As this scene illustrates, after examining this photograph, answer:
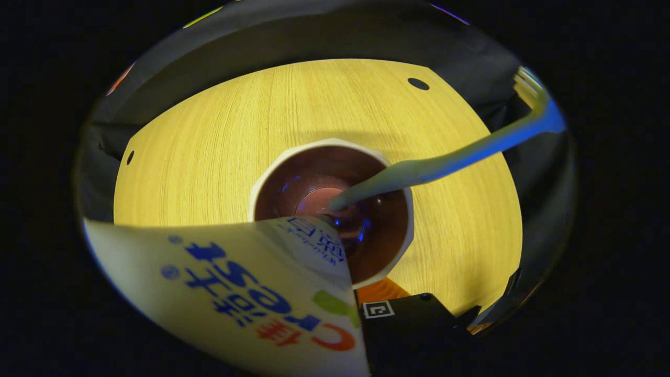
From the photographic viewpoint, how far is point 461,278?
0.108m
